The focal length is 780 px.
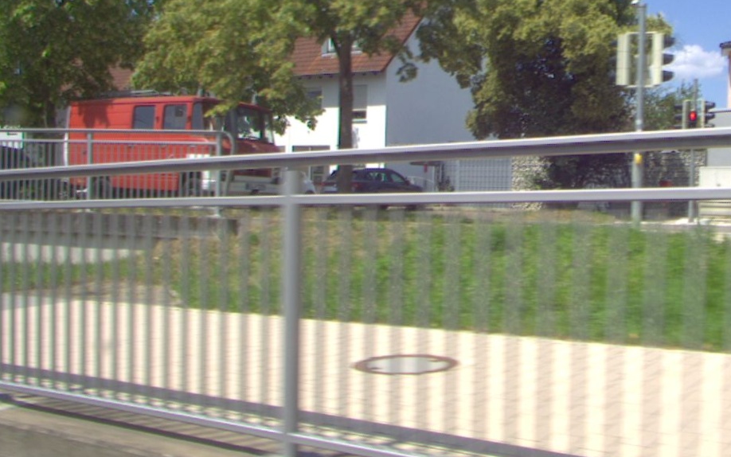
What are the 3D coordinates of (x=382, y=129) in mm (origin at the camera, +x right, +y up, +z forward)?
(856, 4046, 33478)

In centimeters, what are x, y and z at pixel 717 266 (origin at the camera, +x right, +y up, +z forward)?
(343, -35, 719)

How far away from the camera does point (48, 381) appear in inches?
206

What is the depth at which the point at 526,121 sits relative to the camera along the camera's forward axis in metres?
23.8

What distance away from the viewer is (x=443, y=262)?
30.3 feet

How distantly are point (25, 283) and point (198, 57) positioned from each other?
35.5ft

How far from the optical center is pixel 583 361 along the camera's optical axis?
5.54m

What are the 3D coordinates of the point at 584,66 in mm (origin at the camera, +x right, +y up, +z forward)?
(5628, 4020, 19474)

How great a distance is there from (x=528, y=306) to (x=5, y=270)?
4437 millimetres

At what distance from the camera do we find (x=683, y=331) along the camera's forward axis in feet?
20.0

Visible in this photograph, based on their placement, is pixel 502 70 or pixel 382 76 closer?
pixel 502 70

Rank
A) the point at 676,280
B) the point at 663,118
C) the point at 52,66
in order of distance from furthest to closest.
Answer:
the point at 663,118
the point at 52,66
the point at 676,280

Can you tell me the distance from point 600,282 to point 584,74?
14626mm

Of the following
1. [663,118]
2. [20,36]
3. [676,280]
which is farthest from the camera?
[663,118]

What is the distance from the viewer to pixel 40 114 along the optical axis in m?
19.7

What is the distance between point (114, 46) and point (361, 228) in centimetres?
1147

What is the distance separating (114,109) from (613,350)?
14.4 meters

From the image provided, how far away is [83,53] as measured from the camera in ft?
61.6

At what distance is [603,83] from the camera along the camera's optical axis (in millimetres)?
20613

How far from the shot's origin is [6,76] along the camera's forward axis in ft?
61.5

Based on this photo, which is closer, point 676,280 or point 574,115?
point 676,280

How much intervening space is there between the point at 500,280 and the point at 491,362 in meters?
2.64

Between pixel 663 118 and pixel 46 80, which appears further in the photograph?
pixel 663 118
